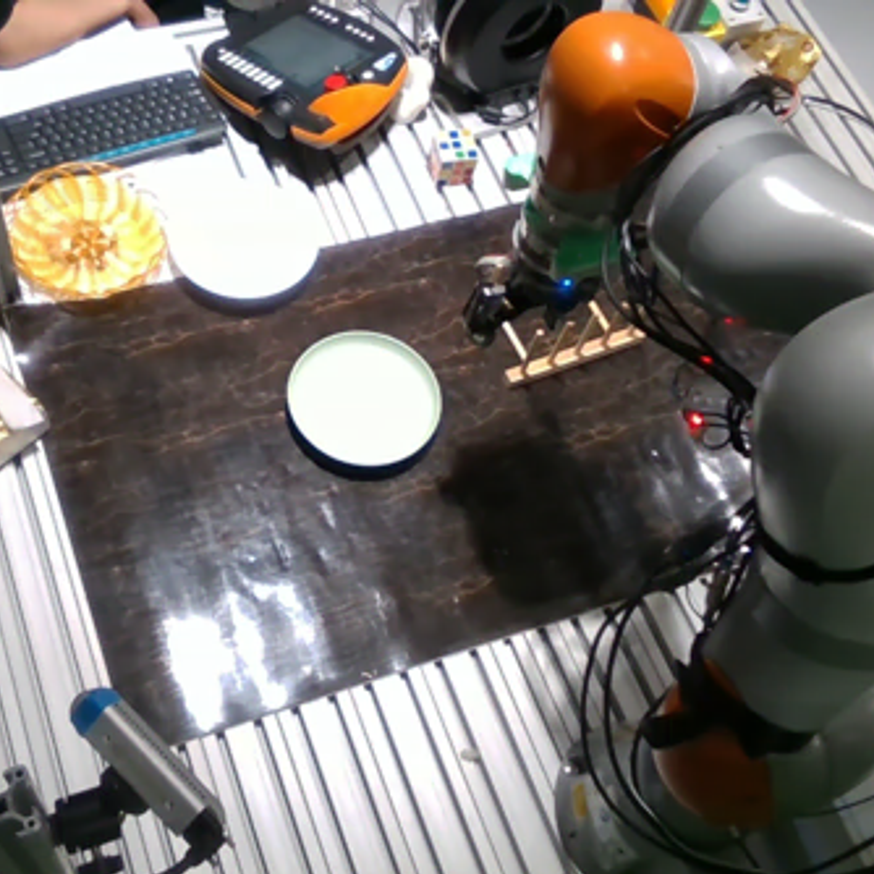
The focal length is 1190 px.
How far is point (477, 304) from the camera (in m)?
1.25
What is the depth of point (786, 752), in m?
0.91
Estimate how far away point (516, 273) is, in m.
1.22
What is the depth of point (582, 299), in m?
1.30
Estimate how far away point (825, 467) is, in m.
0.71
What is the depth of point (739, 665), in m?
0.91
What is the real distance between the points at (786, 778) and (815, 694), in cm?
8.8
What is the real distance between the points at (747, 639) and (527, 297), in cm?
47.8
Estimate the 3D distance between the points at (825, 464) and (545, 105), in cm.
44.6
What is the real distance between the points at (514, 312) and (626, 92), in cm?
34.5
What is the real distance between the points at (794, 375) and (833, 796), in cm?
41.2
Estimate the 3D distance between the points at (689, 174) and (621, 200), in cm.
19.6
